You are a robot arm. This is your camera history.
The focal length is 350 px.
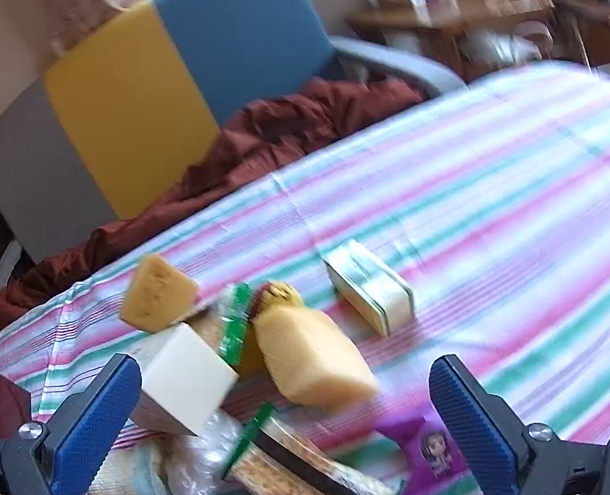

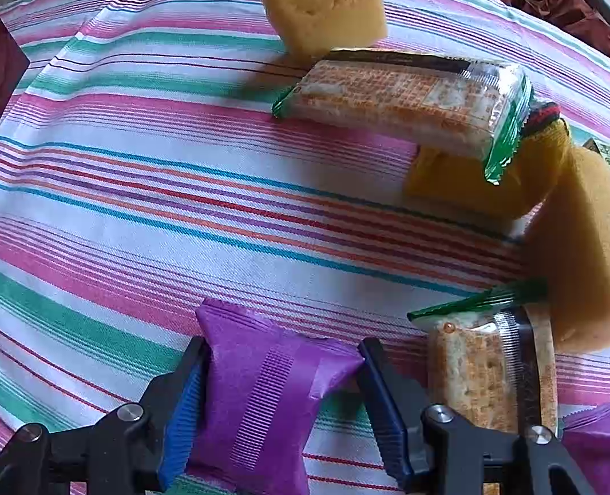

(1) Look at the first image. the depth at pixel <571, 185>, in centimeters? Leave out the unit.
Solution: 26.9
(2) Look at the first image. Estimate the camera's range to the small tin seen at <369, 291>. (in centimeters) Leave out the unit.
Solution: 24.2
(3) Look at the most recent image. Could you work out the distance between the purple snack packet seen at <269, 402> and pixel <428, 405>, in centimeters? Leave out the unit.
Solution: 4.5
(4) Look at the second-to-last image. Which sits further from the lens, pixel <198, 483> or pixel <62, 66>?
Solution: pixel <62, 66>
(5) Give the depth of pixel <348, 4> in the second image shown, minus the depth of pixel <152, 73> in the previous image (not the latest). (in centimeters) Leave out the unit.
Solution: -60.7
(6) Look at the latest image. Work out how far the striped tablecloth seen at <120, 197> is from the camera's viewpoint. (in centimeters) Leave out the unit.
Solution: 14.4
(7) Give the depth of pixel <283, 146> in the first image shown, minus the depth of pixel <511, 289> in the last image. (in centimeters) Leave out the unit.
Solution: 45.0
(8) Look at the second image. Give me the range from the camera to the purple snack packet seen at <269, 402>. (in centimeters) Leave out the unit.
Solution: 9.6
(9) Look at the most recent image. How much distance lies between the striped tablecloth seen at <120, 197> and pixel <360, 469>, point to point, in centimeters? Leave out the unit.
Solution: 15.1
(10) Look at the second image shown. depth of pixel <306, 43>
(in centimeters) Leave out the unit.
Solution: 15.9
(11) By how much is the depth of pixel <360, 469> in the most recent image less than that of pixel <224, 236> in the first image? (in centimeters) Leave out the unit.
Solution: 28.5
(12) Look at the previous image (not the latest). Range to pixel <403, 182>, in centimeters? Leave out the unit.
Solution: 35.3
